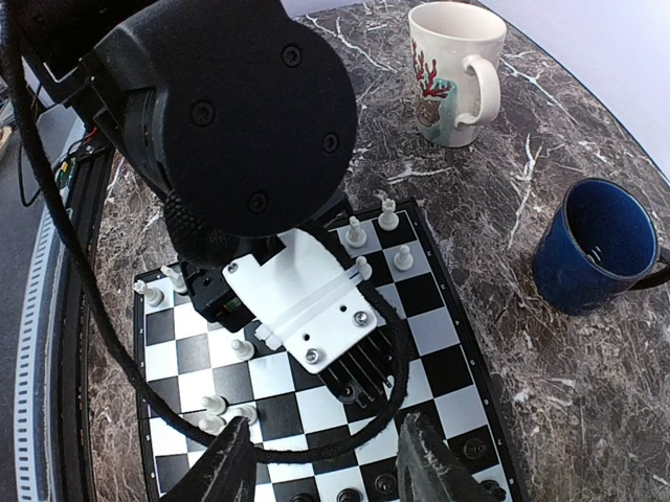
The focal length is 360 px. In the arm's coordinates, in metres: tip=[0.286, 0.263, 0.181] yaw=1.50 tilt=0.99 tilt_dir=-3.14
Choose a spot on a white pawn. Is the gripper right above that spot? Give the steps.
White pawn: at (357, 237)
Spot straight below the gripper: (354, 440)
Error right in the picture ~ 0.009 m
Error up in the picture ~ 0.156 m
Picture right, in the arm's axes = (cos(yaw), sin(yaw)) = (cos(1.50), sin(1.50)) = (0.071, 0.997)
Picture up, in the arm's axes = (-sin(yaw), cos(yaw)) = (-0.997, 0.071)
Move = error right * picture right + error up * picture up = 0.009 * (0.071, 0.997) + 0.156 * (-0.997, 0.071) = (-0.155, 0.020) m
Goal = tip + move = (0.286, 0.263) + (-0.155, 0.020) = (0.131, 0.283) m
Length of the move = sqrt((-0.155)**2 + 0.020**2) = 0.156 m
Lined up (within 0.02 m)? 0.156 >= 0.02, so no
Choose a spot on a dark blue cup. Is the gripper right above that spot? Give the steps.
Dark blue cup: at (580, 274)
Spot straight below the gripper: (354, 440)
Error right in the picture ~ 0.166 m
Error up in the picture ~ 0.088 m
Picture right, in the arm's axes = (cos(yaw), sin(yaw)) = (cos(1.50), sin(1.50)) = (0.071, 0.997)
Picture up, in the arm's axes = (-sin(yaw), cos(yaw)) = (-0.997, 0.071)
Move = error right * picture right + error up * picture up = 0.166 * (0.071, 0.997) + 0.088 * (-0.997, 0.071) = (-0.076, 0.172) m
Goal = tip + move = (0.286, 0.263) + (-0.076, 0.172) = (0.210, 0.435) m
Length of the move = sqrt((-0.076)**2 + 0.172**2) = 0.188 m
Lined up (within 0.02 m)? 0.188 >= 0.02, so no
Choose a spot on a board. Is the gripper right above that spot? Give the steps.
Board: at (184, 356)
Spot straight below the gripper: (354, 440)
Error right in the picture ~ -0.137 m
Error up in the picture ~ 0.062 m
Picture right, in the arm's axes = (cos(yaw), sin(yaw)) = (cos(1.50), sin(1.50)) = (0.071, 0.997)
Picture up, in the arm's axes = (-sin(yaw), cos(yaw)) = (-0.997, 0.071)
Move = error right * picture right + error up * picture up = -0.137 * (0.071, 0.997) + 0.062 * (-0.997, 0.071) = (-0.072, -0.132) m
Goal = tip + move = (0.286, 0.263) + (-0.072, -0.132) = (0.214, 0.131) m
Length of the move = sqrt((-0.072)**2 + (-0.132)**2) = 0.150 m
Lined up (within 0.02 m)? 0.150 >= 0.02, so no
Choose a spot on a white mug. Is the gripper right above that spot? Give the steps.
White mug: at (456, 47)
Spot straight below the gripper: (354, 440)
Error right in the picture ~ 0.107 m
Error up in the picture ~ 0.273 m
Picture right, in the arm's axes = (cos(yaw), sin(yaw)) = (cos(1.50), sin(1.50)) = (0.071, 0.997)
Picture up, in the arm's axes = (-sin(yaw), cos(yaw)) = (-0.997, 0.071)
Move = error right * picture right + error up * picture up = 0.107 * (0.071, 0.997) + 0.273 * (-0.997, 0.071) = (-0.265, 0.126) m
Goal = tip + move = (0.286, 0.263) + (-0.265, 0.126) = (0.021, 0.389) m
Length of the move = sqrt((-0.265)**2 + 0.126**2) = 0.293 m
Lined up (within 0.02 m)? 0.293 >= 0.02, so no
